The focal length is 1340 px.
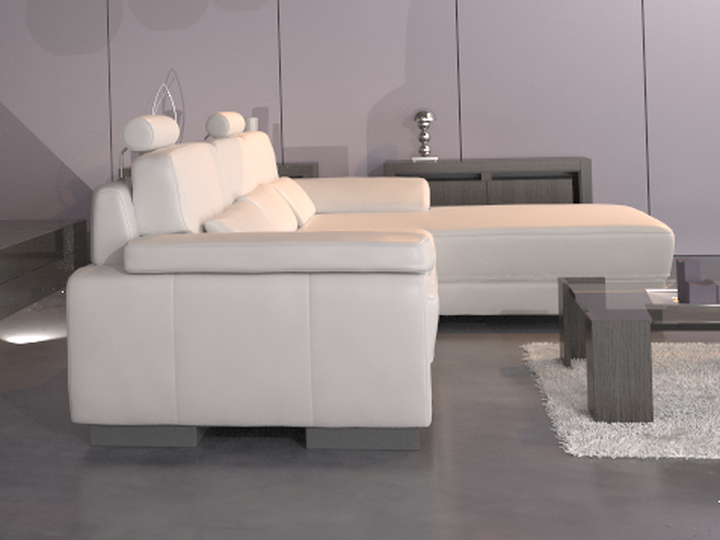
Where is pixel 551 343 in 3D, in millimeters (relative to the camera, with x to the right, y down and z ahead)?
(668, 249, 4906)

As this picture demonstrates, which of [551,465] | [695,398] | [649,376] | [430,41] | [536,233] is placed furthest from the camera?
[430,41]

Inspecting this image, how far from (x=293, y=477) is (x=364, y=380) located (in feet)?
1.09

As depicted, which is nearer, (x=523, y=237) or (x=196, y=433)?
(x=196, y=433)

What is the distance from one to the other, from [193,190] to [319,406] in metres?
0.77

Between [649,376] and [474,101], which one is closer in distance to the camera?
[649,376]

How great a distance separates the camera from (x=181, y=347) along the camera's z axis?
3.44 meters

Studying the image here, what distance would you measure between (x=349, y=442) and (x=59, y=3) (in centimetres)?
484

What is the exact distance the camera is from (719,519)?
2.94 m

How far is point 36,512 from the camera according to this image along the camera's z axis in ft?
9.71

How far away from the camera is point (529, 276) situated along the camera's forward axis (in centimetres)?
521

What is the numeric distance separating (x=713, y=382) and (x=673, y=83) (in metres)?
3.58

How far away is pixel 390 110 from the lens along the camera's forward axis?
24.8 ft

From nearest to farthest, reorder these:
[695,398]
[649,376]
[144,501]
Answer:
[144,501]
[649,376]
[695,398]

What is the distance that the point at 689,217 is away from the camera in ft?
24.8

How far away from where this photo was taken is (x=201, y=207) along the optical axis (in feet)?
12.7

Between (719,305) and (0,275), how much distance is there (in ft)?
10.0

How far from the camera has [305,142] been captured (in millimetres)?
7593

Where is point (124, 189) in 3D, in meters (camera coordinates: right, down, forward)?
(-0.65, -0.22, 3.65)

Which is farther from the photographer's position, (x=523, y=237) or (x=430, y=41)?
(x=430, y=41)

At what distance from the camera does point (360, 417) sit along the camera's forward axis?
3452mm

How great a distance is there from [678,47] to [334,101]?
1.89 metres

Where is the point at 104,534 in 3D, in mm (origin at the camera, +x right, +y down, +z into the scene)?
(-528, 544, 2811)
